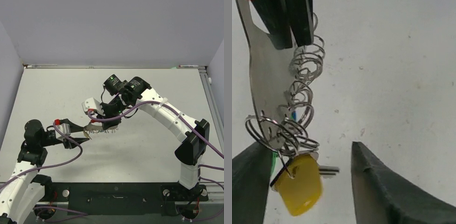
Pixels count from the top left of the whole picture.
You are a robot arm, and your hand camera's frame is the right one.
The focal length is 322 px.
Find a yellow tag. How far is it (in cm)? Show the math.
Position in the image: (298, 185)
Edge pixels: (281, 197), (318, 172)
Span in the image = sqrt((318 - 281)^2 + (197 - 172)^2) = 45 px
Actual span ≈ 2.1 cm
Distance = focal length * actual span / span in the image = 322 * 2.1 / 45 = 15.0 cm
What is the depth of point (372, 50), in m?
0.461
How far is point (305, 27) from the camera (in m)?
0.170
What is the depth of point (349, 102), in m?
0.413
